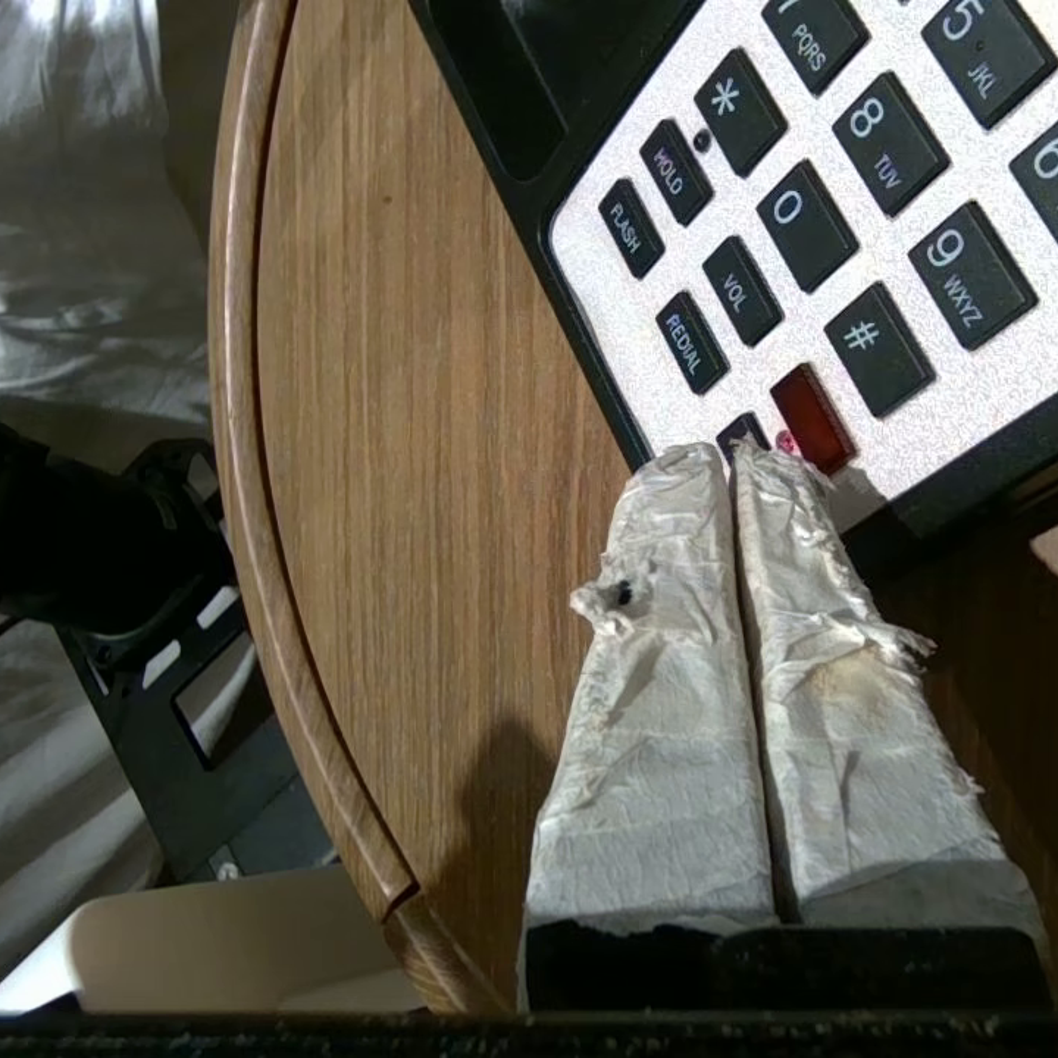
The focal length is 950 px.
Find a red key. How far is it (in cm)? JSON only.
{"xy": [811, 419], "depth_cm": 13.2}
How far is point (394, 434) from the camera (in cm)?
25.2
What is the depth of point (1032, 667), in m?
0.152
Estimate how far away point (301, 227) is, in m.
0.271
